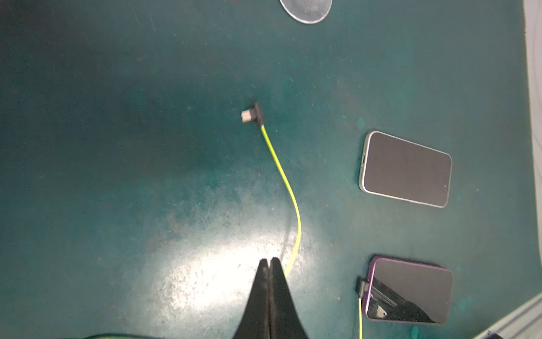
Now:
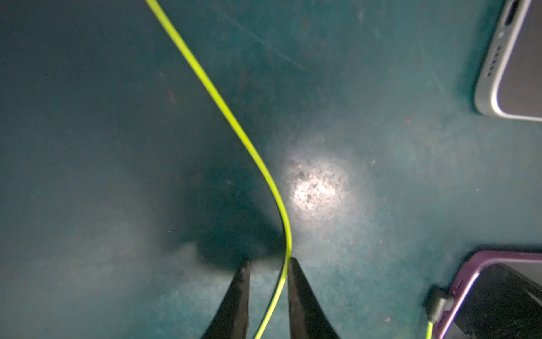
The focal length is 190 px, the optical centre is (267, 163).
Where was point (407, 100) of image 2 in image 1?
[336, 183]
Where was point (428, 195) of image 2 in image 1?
[349, 223]
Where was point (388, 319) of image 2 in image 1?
[339, 298]
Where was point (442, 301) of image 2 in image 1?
[363, 283]
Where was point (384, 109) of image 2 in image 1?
[329, 186]
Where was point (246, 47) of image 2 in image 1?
[284, 160]
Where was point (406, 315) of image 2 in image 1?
[348, 297]
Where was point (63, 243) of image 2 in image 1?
[197, 231]
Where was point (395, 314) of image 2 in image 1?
[342, 295]
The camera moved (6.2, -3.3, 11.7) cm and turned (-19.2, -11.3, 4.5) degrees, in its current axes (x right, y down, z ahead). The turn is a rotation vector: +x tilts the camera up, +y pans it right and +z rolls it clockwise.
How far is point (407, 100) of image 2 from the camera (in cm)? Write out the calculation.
Match in image 1: (336, 183)
Lens distortion: small
Without the rotation = (336, 183) rotated by (19.2, 11.3, -4.5) degrees = (384, 109)
Parallax in x = 384 - 407 = -23 px
Pixels from centre = 384 - 267 = 117 px
Depth = (focal length * move right - pixels from centre * move ahead) / parallax = (190 * 6.2 - 117 * 11.7) / (-23) = (1178 - 1368.9) / (-23) = -190.9 / (-23) = 8.3 cm
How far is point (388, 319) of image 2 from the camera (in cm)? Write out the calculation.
Match in image 1: (339, 298)
Lens distortion: small, but non-square pixels can throw off triangulation
Depth ≈ 12.5 cm
